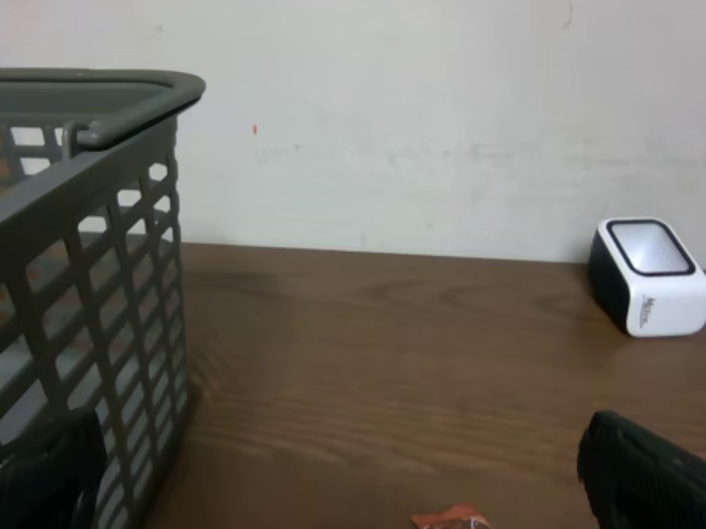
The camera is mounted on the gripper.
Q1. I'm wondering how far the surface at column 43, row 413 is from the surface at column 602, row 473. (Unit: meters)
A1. The distance separating the surface at column 602, row 473 and the surface at column 43, row 413 is roughly 0.211 meters.

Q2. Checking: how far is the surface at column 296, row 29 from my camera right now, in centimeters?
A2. The surface at column 296, row 29 lies at roughly 57.8 centimeters from the camera.

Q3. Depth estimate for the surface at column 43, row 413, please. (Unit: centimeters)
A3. The range from the camera to the surface at column 43, row 413 is 20.5 centimeters.

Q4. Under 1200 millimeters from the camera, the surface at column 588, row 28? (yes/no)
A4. yes

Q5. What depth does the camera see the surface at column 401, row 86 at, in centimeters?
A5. The camera is separated from the surface at column 401, row 86 by 59.4 centimeters.

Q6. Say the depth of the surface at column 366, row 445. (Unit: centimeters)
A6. The estimated depth of the surface at column 366, row 445 from the camera is 41.4 centimeters.

